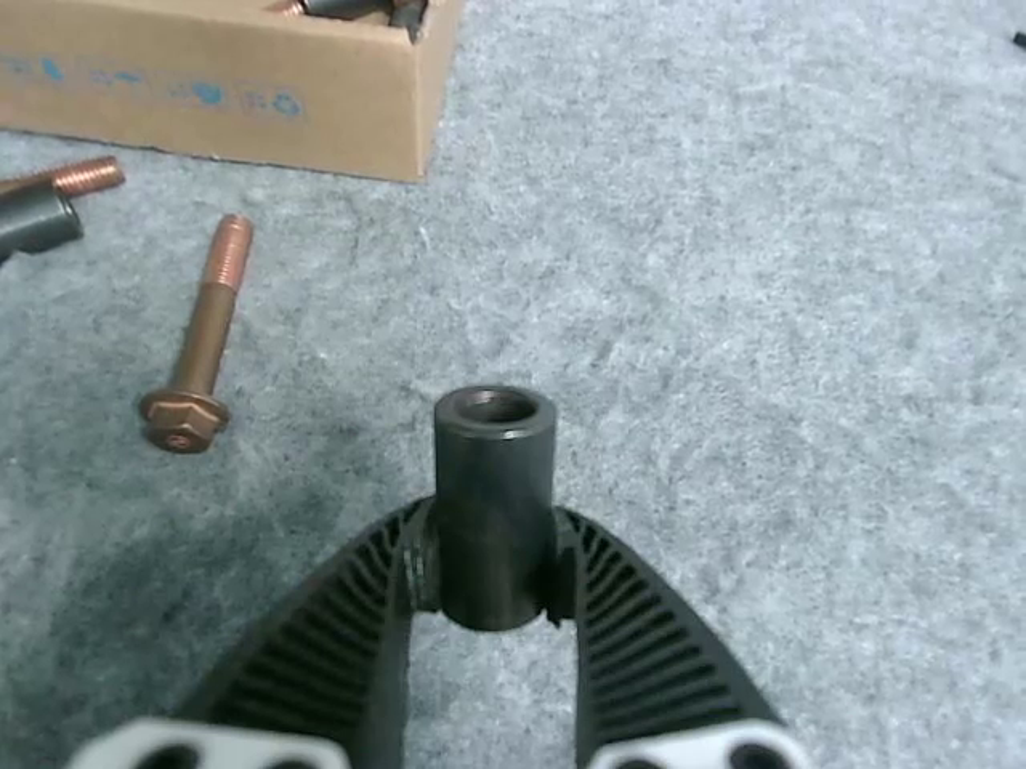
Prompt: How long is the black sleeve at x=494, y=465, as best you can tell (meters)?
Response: ~0.041 m.

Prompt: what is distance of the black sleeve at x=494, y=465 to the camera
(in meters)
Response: ~0.111 m.

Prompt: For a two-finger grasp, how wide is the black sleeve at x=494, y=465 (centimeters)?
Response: ~1.8 cm.

